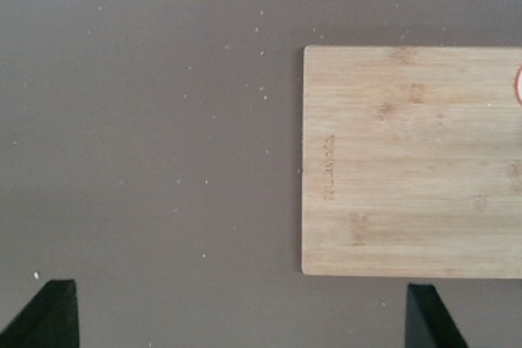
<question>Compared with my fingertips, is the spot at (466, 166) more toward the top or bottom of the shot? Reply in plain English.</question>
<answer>The spot at (466, 166) is nearer the top of the shot than the fingertips.</answer>
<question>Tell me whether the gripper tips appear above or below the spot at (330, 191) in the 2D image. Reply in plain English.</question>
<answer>In the 2D image, the gripper tips are below the spot at (330, 191).</answer>
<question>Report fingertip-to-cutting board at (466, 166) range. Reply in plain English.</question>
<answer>About 43.2 cm.</answer>
